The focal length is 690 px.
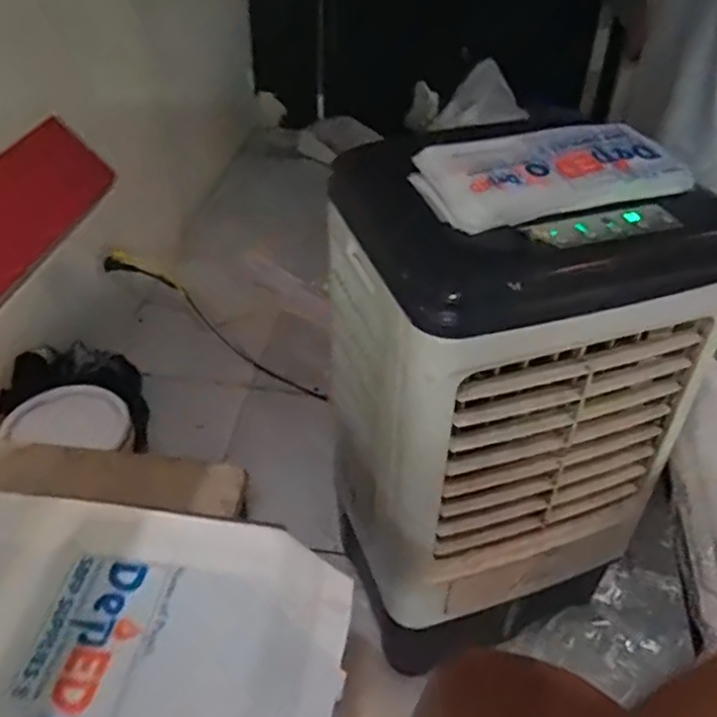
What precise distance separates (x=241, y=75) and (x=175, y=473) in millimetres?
1746

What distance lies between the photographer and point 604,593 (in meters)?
1.204

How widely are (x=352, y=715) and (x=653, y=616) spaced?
53.9 centimetres

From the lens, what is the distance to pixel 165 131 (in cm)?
175.5

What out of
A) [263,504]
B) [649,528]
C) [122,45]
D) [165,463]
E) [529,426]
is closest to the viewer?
[529,426]

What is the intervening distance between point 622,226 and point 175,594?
52.7 cm

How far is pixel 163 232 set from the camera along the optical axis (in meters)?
1.841

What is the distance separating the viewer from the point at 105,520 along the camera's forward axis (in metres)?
0.647

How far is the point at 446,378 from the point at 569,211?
206 mm

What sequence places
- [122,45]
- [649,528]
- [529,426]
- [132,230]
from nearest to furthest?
1. [529,426]
2. [649,528]
3. [122,45]
4. [132,230]

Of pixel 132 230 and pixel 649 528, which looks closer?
pixel 649 528

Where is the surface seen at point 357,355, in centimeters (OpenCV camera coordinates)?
(-0.1, -0.4, 81.7)

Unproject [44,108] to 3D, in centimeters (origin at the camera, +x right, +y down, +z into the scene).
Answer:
(-74.1, -59.1, 162.5)

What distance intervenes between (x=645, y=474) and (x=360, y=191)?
1.758ft

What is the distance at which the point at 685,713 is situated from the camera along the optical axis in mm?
320

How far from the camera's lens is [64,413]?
1.206 m

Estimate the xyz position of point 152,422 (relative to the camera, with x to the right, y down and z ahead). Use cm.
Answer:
(-42.2, 13.1, 143.8)

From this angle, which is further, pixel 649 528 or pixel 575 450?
pixel 649 528

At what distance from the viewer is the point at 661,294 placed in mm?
669

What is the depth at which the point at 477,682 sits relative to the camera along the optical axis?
400mm

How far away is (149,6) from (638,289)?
58.76 inches

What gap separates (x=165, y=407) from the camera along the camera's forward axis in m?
1.458
